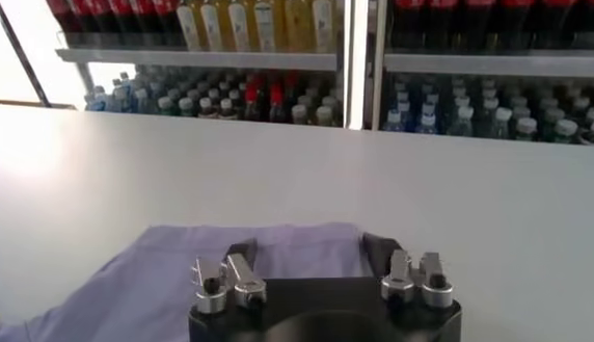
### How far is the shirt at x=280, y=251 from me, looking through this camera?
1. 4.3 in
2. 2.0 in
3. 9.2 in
3.

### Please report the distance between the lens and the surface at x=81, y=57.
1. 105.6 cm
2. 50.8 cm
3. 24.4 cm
1.

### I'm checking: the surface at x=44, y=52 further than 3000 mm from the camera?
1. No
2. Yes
1.

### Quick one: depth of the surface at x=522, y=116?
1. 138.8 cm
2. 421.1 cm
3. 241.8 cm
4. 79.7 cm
4.

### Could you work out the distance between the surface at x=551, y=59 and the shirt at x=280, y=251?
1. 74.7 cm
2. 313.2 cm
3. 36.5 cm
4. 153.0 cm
1.

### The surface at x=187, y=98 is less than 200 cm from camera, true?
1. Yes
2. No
1.

